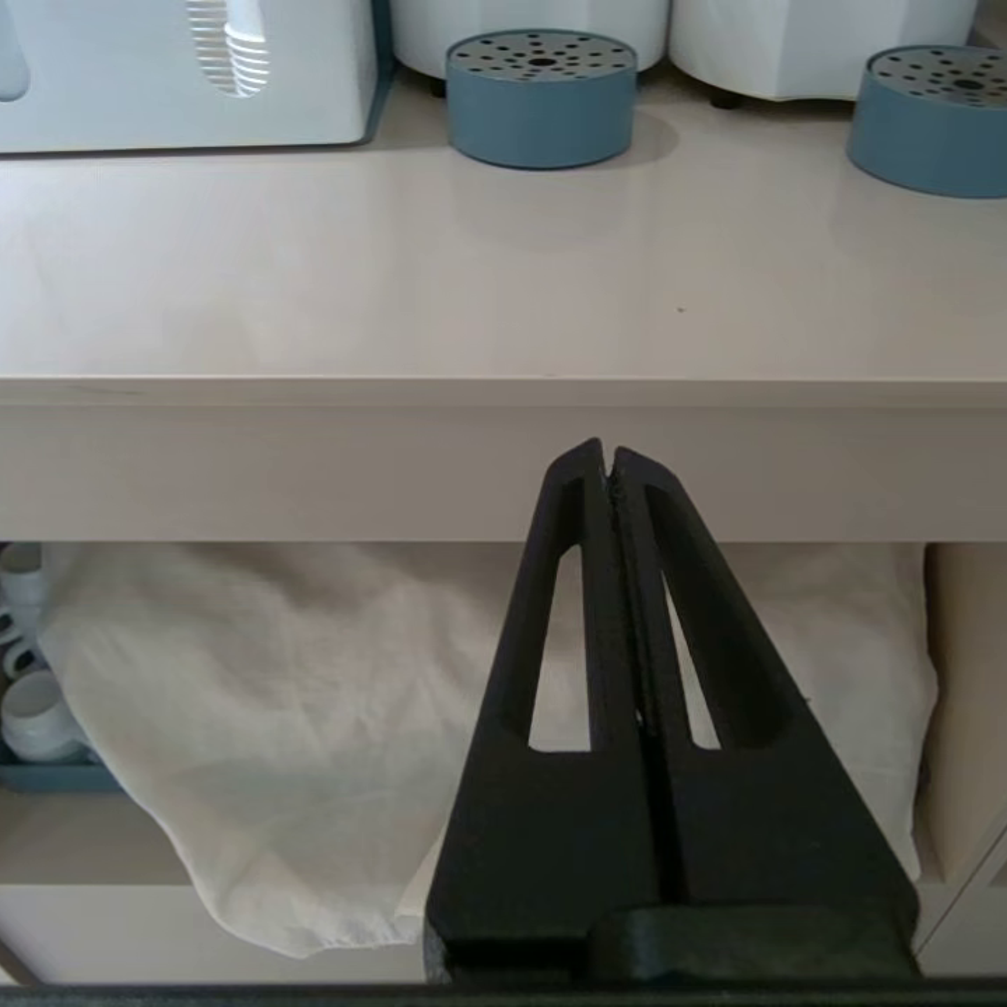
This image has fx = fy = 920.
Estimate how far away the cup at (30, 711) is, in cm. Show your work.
Real size ≈ 7.4 cm
Edge pixels: (15, 682), (57, 761)
Size in pixels = √((57 − 15)² + (761 − 682)²) = 89 px
Distance from the camera = focal length × real size / size in pixels = 920 × 7.4 / 89 = 76.5 cm
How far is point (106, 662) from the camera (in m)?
0.703
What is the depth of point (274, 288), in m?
0.442
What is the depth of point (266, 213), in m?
0.504
